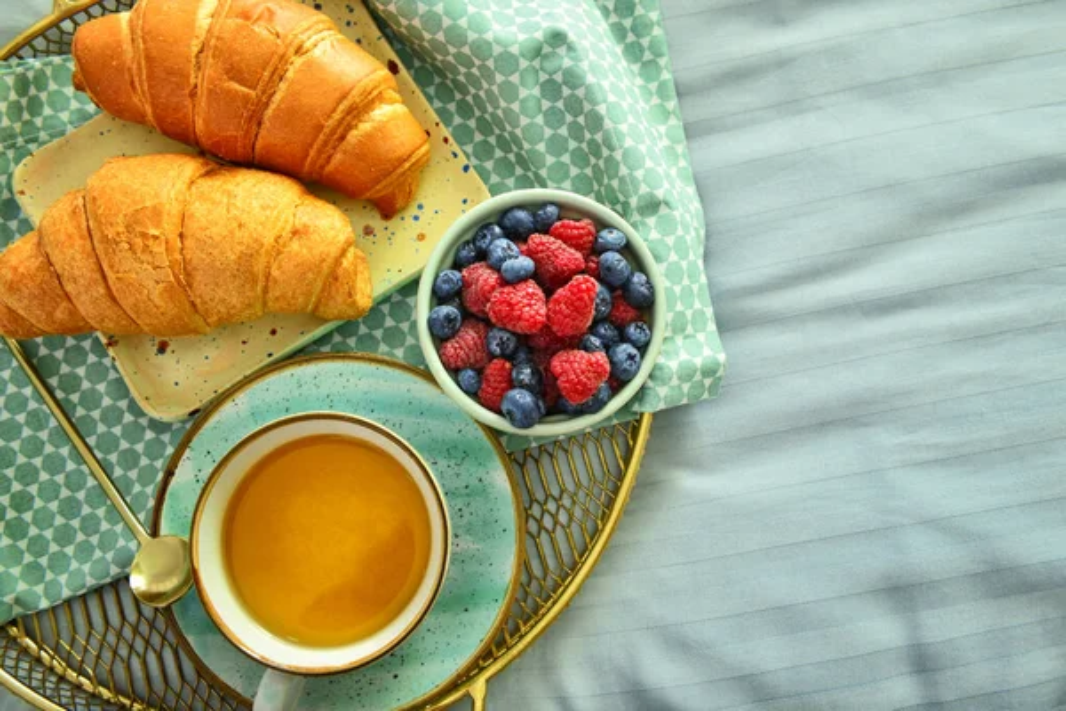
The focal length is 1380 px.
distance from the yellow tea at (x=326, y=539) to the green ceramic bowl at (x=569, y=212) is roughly 15.9 centimetres
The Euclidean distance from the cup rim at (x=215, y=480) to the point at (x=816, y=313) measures 26.8 centimetres.
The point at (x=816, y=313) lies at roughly 60.6 centimetres from the camera.
